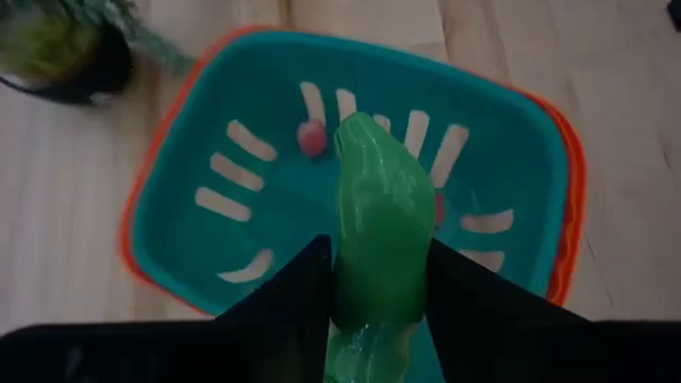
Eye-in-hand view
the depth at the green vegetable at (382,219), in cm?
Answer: Roughly 8.7 cm.
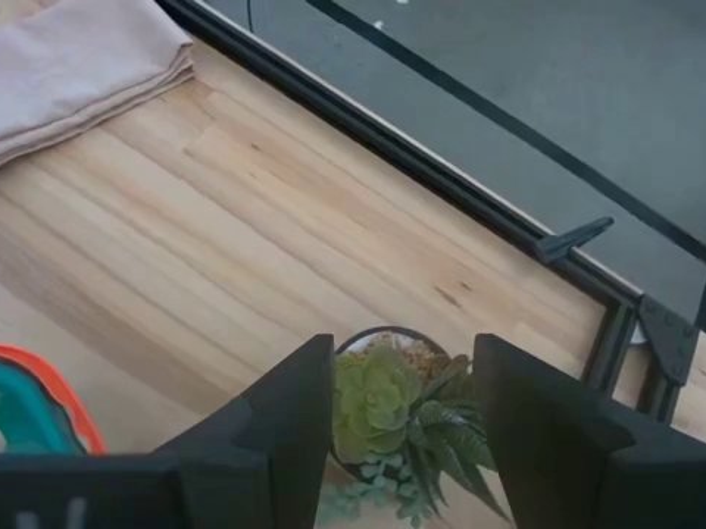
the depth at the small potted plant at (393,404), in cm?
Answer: Roughly 28.5 cm.
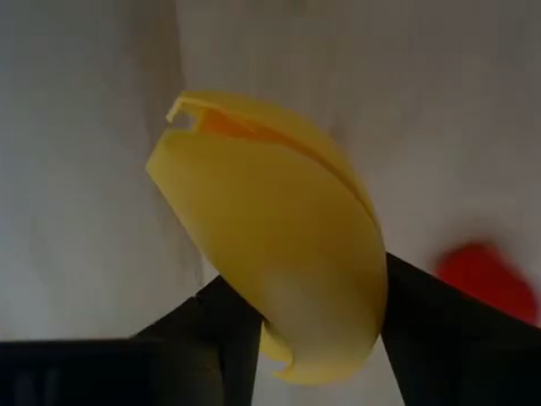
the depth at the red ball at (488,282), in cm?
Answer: Roughly 13.2 cm.
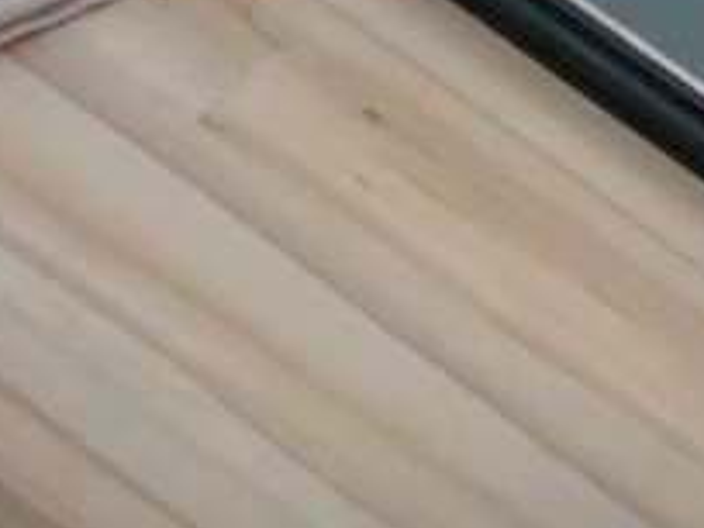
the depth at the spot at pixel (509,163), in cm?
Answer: Roughly 43.6 cm.
